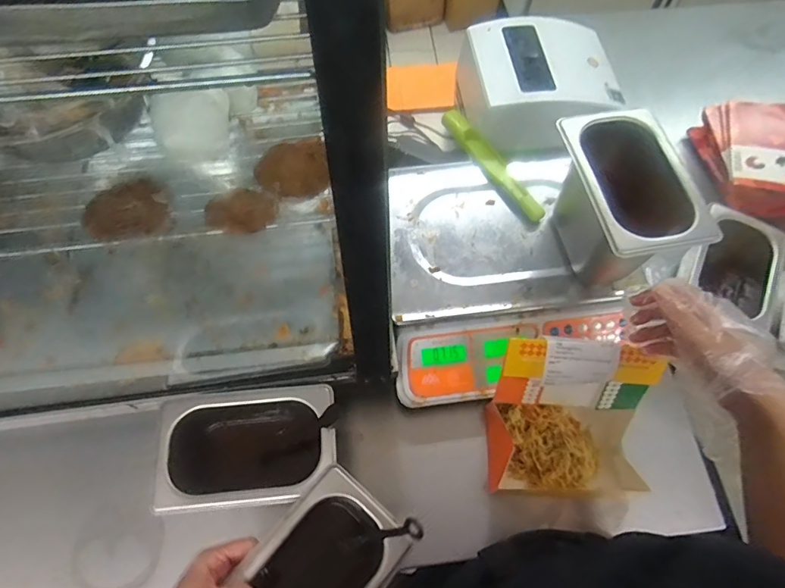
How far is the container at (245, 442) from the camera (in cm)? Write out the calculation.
Endpoints: (156, 455), (336, 440)
True size ≈ 19.3 cm
Apparent size = √((336 − 156)² + (455 − 440)²) = 181 px
Focal length ≈ 470 px
Depth = focal length × true size ÷ apparent size = 470 × 19.3 ÷ 181 = 50.1 cm
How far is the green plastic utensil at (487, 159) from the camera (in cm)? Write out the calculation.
Endpoints: (445, 111), (540, 220)
True size ≈ 19.9 cm
Apparent size = √((540 − 445)² + (220 − 111)²) = 145 px
Depth = focal length × true size ÷ apparent size = 470 × 19.9 ÷ 145 = 64.5 cm
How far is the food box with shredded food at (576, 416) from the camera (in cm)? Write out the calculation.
Endpoints: (496, 385), (658, 384)
True size ≈ 18.9 cm
Apparent size = √((658 − 496)² + (385 − 384)²) = 162 px
Depth = focal length × true size ÷ apparent size = 470 × 18.9 ÷ 162 = 54.8 cm
